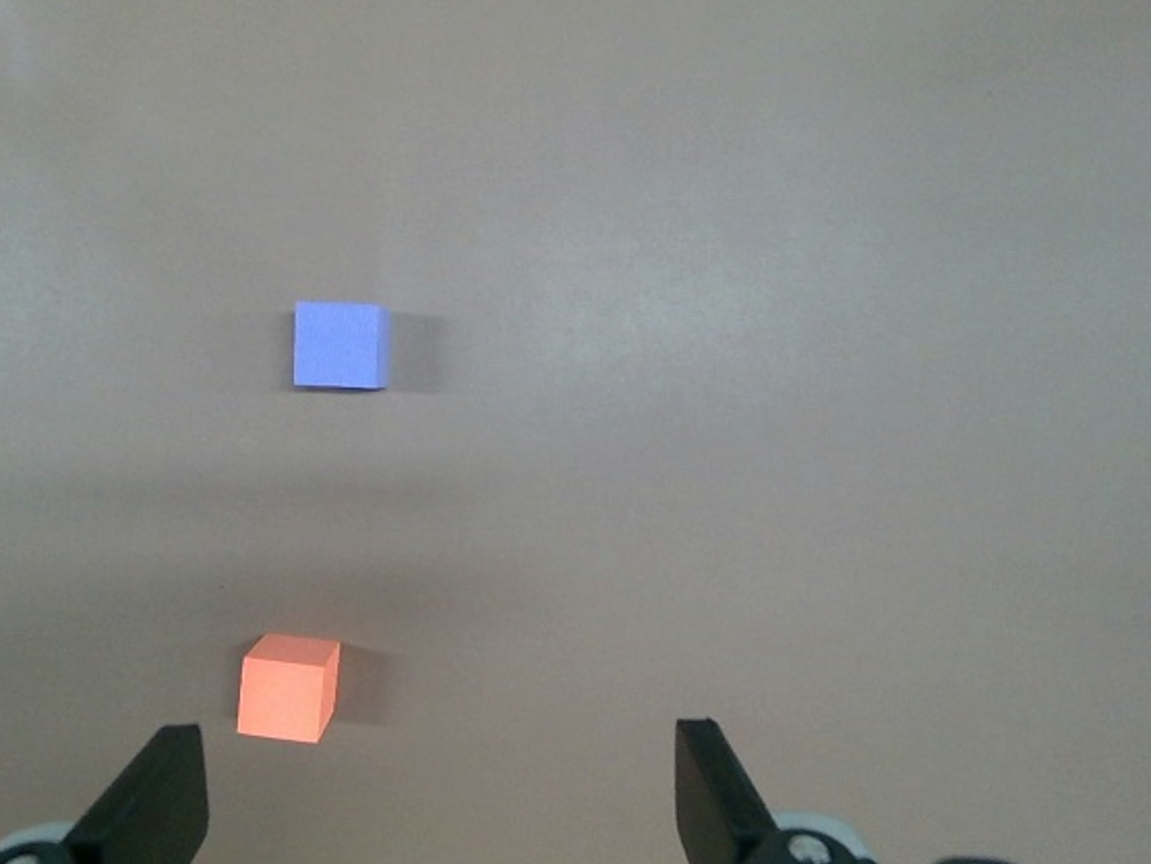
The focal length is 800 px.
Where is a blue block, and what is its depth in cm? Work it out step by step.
Location: (338, 336)
Edge pixels: (294, 343), (387, 347)
Apparent span = sqrt((387 - 294)^2 + (347 - 343)^2) = 93 px
Physical span: about 6.6 cm
Distance = focal length * physical span / apparent span = 800 * 6.6 / 93 = 56.8 cm
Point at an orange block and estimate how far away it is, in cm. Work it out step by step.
Location: (288, 674)
Edge pixels: (282, 737), (294, 636)
Apparent span = sqrt((294 - 282)^2 + (737 - 636)^2) = 102 px
Physical span: about 7.6 cm
Distance = focal length * physical span / apparent span = 800 * 7.6 / 102 = 59.6 cm
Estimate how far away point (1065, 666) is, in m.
0.641
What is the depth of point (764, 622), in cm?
64.3
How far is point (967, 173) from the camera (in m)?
0.607
